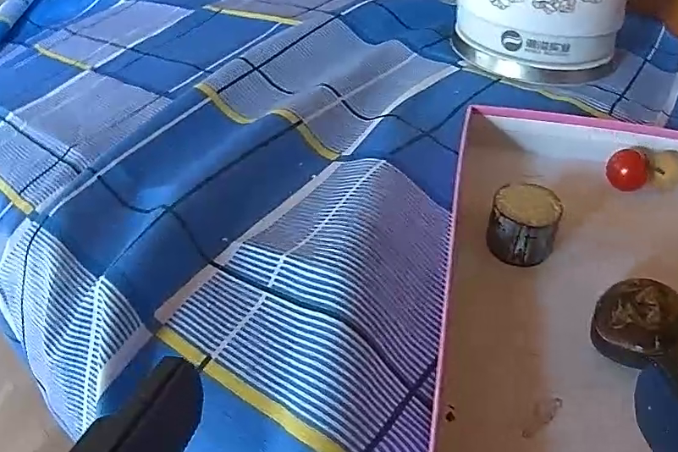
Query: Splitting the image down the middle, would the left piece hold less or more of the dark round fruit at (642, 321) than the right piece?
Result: less
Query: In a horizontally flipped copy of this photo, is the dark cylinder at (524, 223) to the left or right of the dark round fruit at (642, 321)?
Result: right
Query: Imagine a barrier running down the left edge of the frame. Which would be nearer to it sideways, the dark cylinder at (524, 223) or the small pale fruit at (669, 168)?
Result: the dark cylinder
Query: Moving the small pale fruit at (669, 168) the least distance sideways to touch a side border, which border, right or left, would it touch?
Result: right
